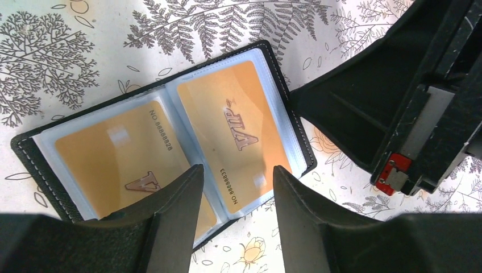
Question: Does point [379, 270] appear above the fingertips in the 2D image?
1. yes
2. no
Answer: 2. no

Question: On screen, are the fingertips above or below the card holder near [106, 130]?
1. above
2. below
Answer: 2. below

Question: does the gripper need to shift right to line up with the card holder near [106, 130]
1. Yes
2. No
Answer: 2. No

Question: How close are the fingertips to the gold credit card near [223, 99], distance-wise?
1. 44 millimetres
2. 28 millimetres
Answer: 1. 44 millimetres

